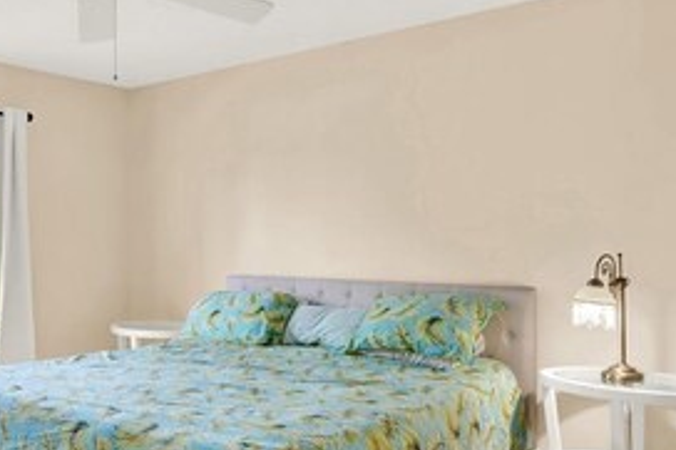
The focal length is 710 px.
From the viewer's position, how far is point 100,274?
5.24 m

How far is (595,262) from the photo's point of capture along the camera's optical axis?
3.60 meters

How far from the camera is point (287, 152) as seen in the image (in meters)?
4.65

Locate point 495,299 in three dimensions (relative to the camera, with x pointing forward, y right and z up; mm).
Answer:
(3725, 771, -382)

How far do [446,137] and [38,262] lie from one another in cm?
287

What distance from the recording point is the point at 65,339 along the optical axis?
16.1 ft

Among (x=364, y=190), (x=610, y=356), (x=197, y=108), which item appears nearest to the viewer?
(x=610, y=356)

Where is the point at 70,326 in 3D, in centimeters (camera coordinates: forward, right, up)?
(496, -196, -75)

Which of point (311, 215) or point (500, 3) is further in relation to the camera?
point (311, 215)

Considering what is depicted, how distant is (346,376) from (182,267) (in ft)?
7.87

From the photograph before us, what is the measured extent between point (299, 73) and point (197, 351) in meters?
1.95

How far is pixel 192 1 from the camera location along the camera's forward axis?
2.51m

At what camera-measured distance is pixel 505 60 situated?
3.87 meters

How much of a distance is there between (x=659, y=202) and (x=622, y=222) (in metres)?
0.18

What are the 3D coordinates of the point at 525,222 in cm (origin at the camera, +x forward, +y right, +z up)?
(379, 93, 1)

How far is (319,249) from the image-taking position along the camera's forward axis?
14.8ft

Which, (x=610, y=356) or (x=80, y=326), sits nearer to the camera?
(x=610, y=356)

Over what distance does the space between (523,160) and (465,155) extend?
1.01ft

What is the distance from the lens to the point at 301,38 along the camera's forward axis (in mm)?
4320

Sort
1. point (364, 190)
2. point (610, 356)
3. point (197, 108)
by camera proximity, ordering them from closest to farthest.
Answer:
point (610, 356) < point (364, 190) < point (197, 108)

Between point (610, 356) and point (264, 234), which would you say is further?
point (264, 234)

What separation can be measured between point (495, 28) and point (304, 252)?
67.8 inches

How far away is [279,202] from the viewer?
468cm
